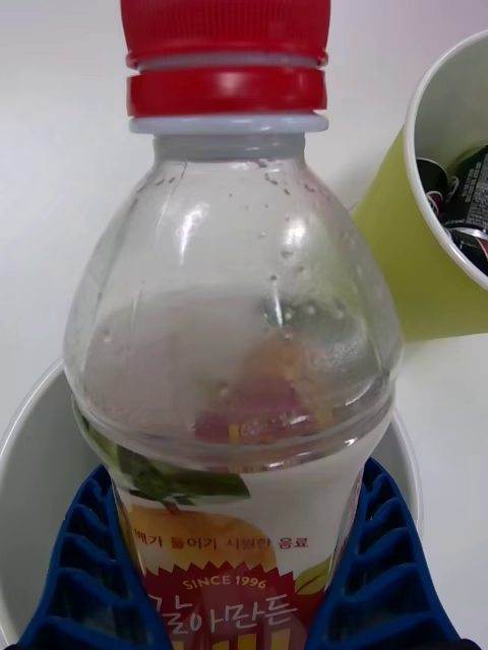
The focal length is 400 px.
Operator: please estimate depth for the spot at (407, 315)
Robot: Approximately 334 millimetres.
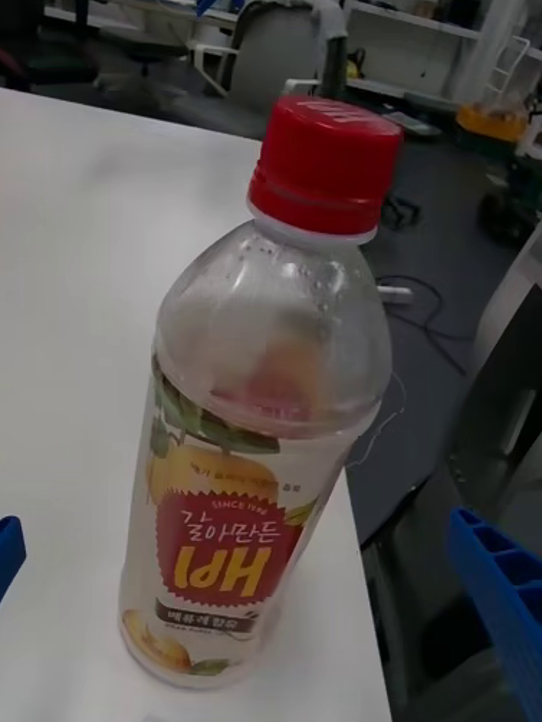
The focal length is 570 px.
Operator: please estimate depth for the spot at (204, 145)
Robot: Approximately 786 millimetres.
